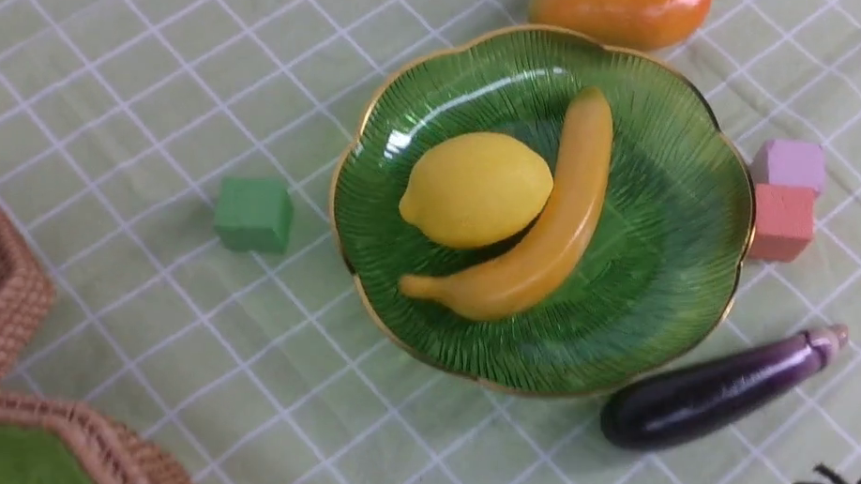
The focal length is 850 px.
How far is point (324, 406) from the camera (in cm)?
50.7
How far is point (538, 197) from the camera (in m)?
0.487
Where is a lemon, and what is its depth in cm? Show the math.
Pixel: (478, 188)
Opposite edges: (439, 242), (513, 138)
Size in the image = sqrt((513 - 439)^2 + (242 - 138)^2) = 128 px
Physical size ≈ 7.6 cm
Depth = focal length * physical size / size in the image = 850 * 7.6 / 128 = 50.5 cm
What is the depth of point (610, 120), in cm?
53.4
